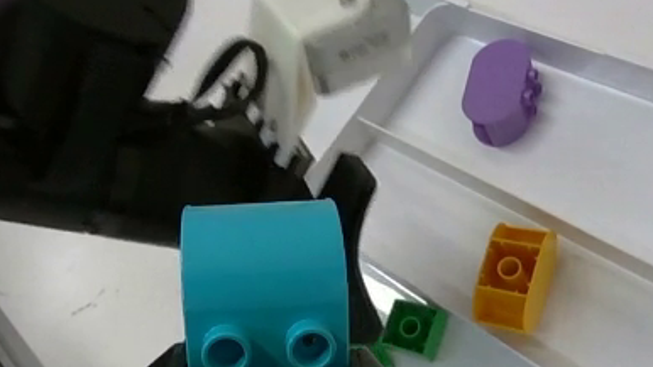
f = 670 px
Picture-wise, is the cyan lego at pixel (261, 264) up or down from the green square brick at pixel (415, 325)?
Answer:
up
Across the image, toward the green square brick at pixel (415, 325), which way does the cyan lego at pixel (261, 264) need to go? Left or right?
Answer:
right
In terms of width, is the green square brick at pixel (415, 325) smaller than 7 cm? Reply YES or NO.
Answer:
YES.
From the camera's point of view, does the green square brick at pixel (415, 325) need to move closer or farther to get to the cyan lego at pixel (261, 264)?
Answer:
closer
